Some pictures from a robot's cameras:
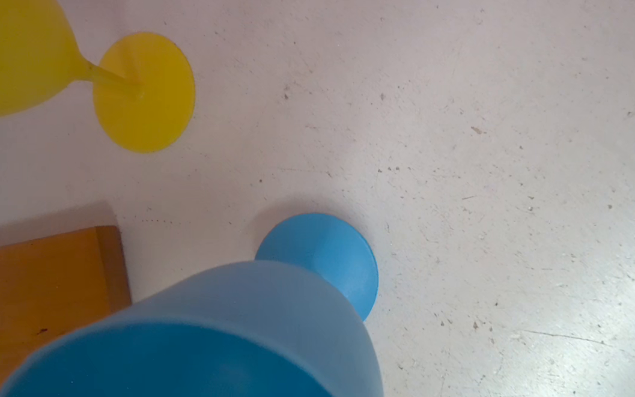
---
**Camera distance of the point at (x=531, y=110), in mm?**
229 mm

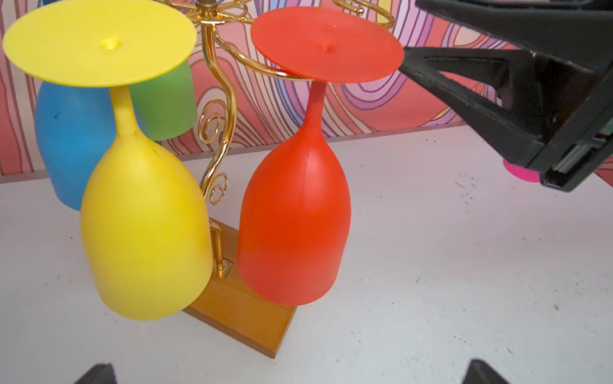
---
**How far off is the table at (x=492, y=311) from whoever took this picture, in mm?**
496 mm

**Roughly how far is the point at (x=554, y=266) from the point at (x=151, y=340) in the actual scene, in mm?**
563 mm

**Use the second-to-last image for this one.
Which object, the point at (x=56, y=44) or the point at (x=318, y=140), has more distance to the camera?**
the point at (x=318, y=140)

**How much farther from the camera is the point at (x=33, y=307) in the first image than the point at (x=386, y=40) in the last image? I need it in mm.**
115 mm

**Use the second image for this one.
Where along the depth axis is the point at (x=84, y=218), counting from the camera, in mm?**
197 mm

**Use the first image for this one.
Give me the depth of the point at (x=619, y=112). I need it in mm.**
215 mm

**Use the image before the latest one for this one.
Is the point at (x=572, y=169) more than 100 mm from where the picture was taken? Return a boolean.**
true

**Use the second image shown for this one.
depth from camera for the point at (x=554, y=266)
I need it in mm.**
564 mm

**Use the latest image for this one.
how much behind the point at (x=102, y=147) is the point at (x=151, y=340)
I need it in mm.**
148 mm

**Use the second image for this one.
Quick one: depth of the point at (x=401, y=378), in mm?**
419 mm

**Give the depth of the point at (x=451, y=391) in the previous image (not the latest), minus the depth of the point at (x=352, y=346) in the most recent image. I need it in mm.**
-197 mm

